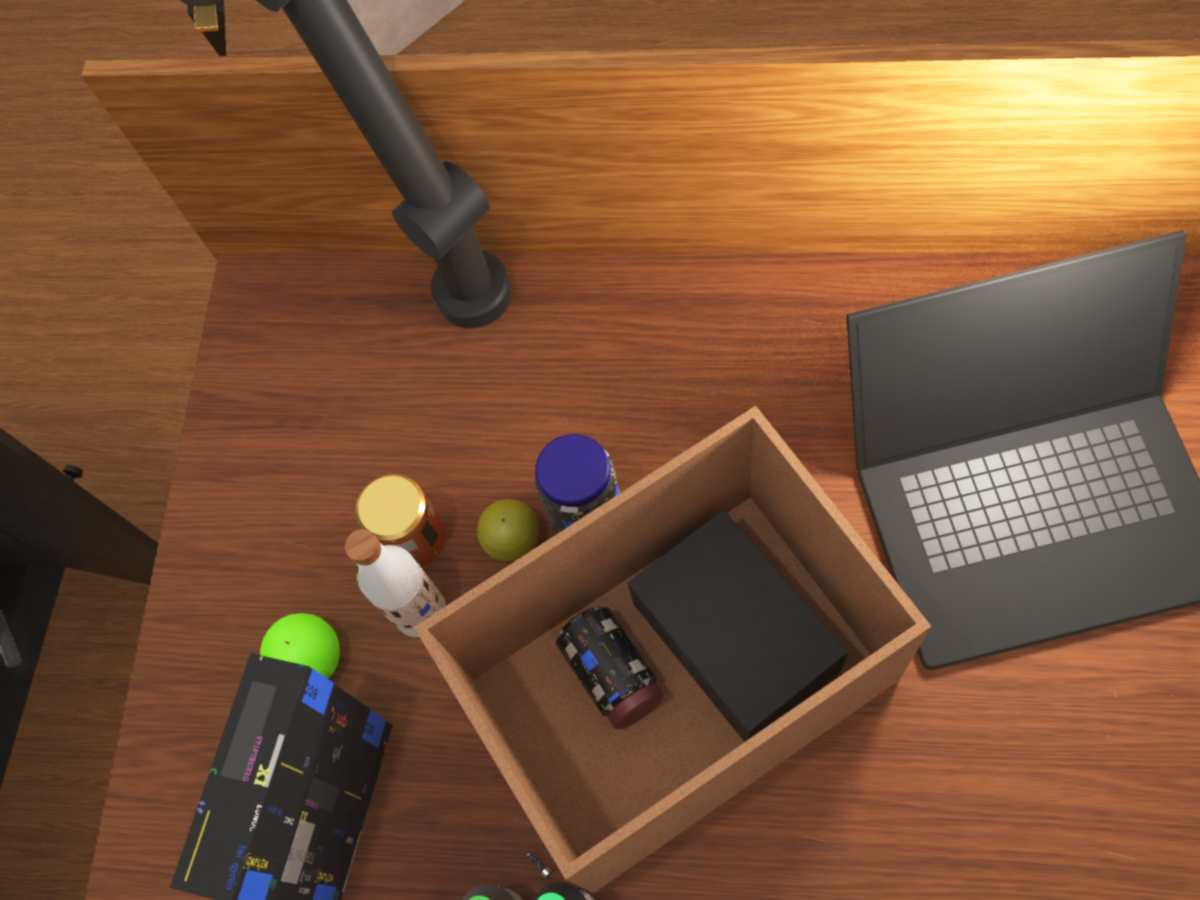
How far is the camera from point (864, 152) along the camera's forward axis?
128.9cm

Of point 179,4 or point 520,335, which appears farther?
point 179,4

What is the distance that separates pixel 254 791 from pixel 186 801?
1.111 feet

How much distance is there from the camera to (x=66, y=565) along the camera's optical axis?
2234 millimetres

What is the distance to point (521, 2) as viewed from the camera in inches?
104.94

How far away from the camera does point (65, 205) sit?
2.58 m

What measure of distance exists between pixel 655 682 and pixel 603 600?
0.12 metres

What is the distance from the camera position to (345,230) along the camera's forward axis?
58.84 inches

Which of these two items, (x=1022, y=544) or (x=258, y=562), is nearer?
(x=1022, y=544)

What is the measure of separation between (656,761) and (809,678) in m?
0.19

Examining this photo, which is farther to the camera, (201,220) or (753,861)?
(201,220)

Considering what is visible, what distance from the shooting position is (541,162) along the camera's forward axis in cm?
134.1

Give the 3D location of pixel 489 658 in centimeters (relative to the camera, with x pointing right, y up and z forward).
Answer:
(-11.6, -21.8, 128.3)

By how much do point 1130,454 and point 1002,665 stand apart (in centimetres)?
27.6

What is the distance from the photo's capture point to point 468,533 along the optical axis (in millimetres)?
1380

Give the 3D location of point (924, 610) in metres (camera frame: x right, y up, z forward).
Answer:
(0.340, -0.168, 1.283)

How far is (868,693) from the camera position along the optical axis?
1.20 metres
